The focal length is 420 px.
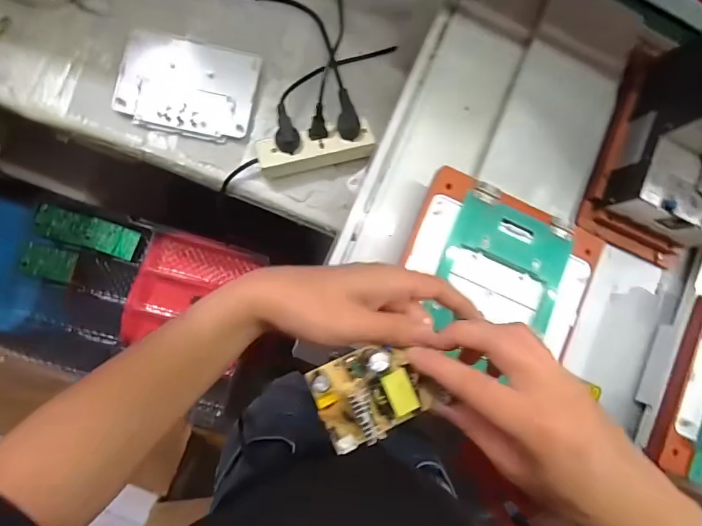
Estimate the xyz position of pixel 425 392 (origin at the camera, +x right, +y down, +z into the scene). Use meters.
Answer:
(0.055, 0.095, 0.305)

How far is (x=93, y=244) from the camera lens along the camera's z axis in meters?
0.844

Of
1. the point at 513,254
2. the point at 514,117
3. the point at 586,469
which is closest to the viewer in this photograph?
the point at 586,469

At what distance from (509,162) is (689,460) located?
14.89 inches

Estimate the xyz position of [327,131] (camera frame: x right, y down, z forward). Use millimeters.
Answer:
(-34, -190, 600)

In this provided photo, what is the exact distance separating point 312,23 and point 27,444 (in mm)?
626

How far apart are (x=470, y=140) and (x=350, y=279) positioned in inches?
11.85

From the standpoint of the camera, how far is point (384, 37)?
2.063 ft

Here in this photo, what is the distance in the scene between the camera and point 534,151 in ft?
1.629

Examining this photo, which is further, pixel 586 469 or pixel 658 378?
pixel 658 378

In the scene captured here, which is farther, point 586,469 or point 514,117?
point 514,117

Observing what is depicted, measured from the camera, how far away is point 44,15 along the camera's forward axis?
0.589 meters

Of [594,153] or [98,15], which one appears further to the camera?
[98,15]

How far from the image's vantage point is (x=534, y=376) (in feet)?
0.801

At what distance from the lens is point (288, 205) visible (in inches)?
24.64

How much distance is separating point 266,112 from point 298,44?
11.8 centimetres

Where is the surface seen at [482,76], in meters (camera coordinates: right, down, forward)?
(0.157, -0.223, 0.496)

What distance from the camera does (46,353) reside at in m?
0.926

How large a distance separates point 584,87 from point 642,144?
0.096 m

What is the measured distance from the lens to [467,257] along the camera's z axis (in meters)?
0.432

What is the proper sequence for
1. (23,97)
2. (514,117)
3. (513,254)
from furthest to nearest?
(23,97)
(514,117)
(513,254)

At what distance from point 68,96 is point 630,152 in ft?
2.442

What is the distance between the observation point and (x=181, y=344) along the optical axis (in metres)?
0.274
